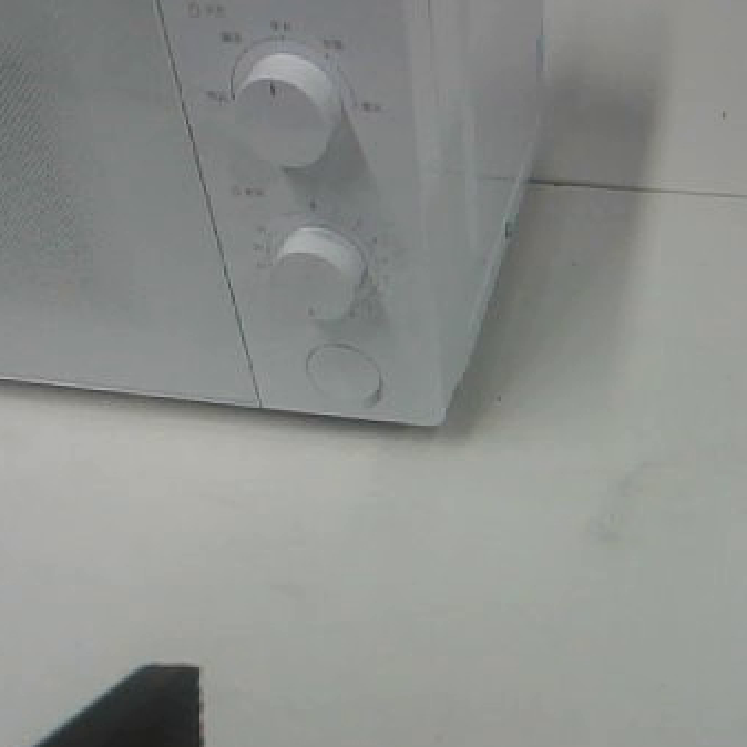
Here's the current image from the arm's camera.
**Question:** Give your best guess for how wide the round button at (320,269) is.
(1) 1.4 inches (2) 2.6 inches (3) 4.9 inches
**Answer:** 1

